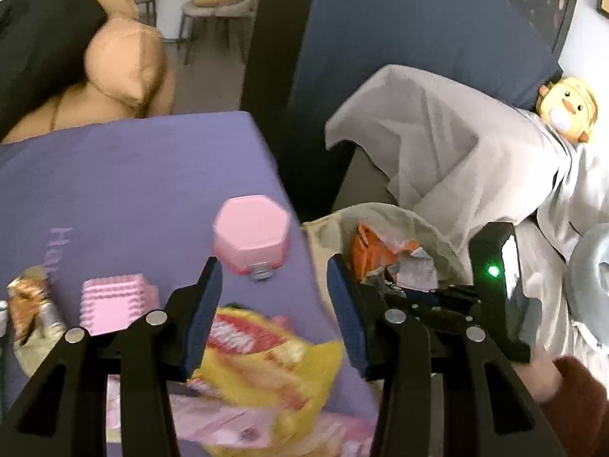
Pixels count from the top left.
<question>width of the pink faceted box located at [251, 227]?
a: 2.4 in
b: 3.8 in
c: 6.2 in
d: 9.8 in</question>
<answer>a: 2.4 in</answer>
